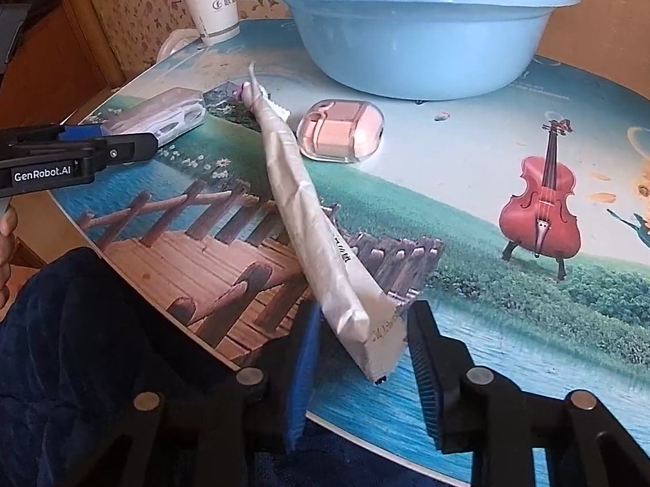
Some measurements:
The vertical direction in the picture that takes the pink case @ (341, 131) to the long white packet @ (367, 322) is down.
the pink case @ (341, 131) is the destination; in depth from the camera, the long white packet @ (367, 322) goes farther
